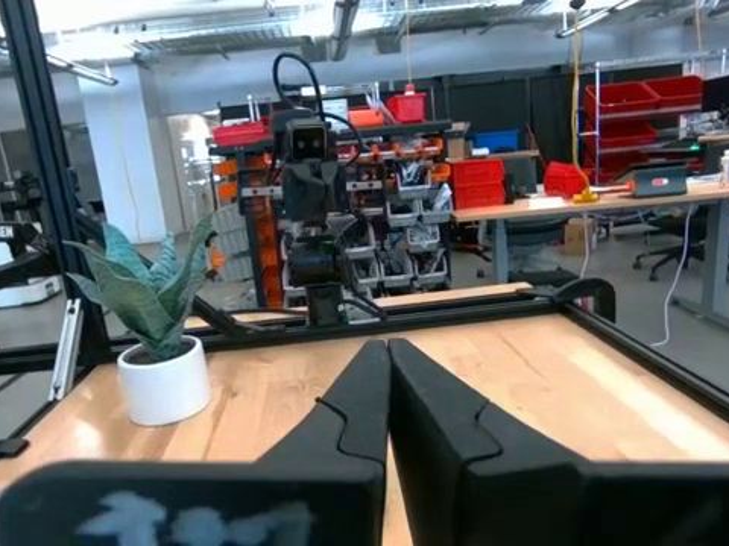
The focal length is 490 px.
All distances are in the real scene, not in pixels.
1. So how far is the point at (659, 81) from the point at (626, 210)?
Roughly 1.99 meters
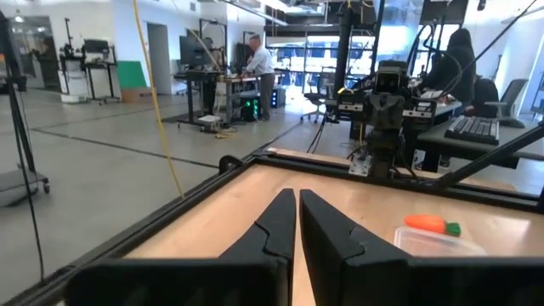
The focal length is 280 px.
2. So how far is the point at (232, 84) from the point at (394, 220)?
Roughly 4.45 meters
